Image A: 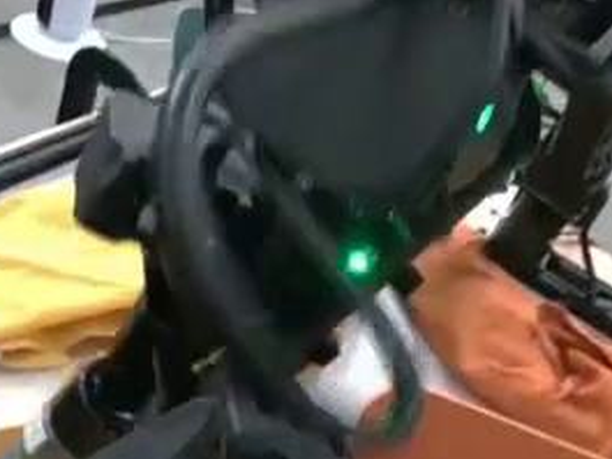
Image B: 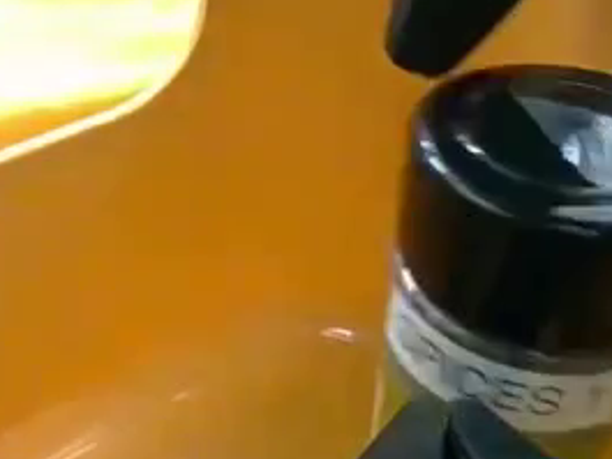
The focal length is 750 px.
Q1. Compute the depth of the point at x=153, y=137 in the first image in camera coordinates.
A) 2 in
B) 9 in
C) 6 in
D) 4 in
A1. B) 9 in

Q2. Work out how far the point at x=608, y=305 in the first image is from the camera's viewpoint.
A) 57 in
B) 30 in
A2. B) 30 in

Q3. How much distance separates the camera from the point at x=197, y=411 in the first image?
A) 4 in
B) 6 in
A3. A) 4 in

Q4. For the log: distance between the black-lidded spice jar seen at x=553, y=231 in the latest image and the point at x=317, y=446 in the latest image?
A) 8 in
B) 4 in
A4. B) 4 in

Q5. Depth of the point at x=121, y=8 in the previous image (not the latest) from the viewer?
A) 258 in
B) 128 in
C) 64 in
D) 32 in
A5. B) 128 in

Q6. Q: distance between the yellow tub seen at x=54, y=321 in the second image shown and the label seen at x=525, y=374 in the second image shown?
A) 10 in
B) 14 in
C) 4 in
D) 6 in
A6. C) 4 in

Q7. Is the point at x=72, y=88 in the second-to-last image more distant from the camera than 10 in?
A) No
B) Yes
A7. B) Yes

